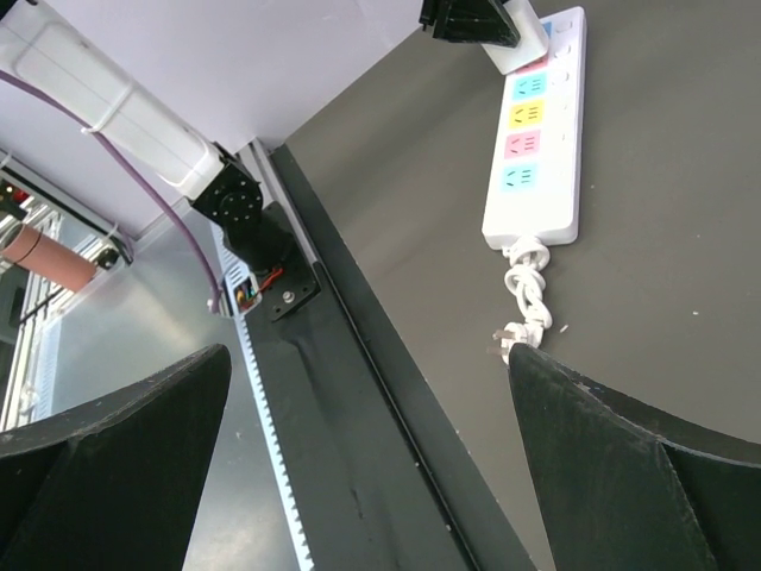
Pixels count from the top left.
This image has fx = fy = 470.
Test item: indicate whether the white power strip at (532, 201) is located left or right of the gripper.
Answer: right
Forward distance along the approach axis, fingertips to the white power strip at (532, 201)? Give it in meters. Number only.
Answer: 0.243
